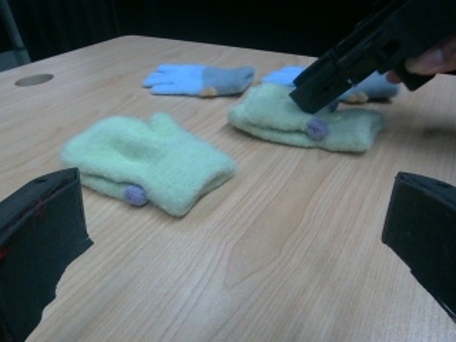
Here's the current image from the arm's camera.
Work out which of the light blue knitted glove seen at column 191, row 80 and the green mitten seen at column 143, row 161 is closer to the camera.
A) the green mitten B) the light blue knitted glove
A
For my lab report, what is the width of the green mitten seen at column 143, row 161?
A) 108 mm B) 14 mm C) 28 mm D) 55 mm
A
Please give distance of the green mitten seen at column 143, row 161 from the light blue knitted glove seen at column 191, row 80.
A) 87 mm B) 178 mm C) 20 mm D) 42 mm
B
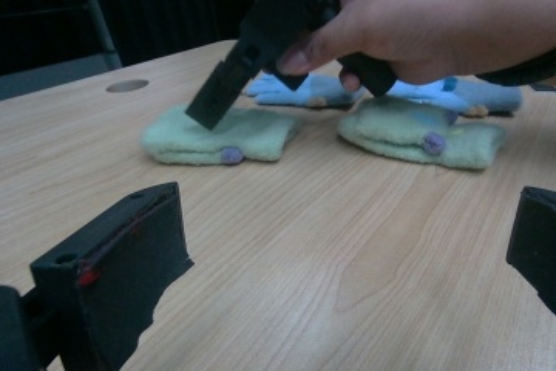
Work out which of the blue glove seen at column 320, row 93 and the green mitten seen at column 402, row 129 is closer to the camera.
A) the blue glove B) the green mitten
B
Please give distance of the blue glove seen at column 320, row 93 from the green mitten seen at column 402, row 129.
A) 120 mm B) 68 mm C) 39 mm D) 210 mm
A
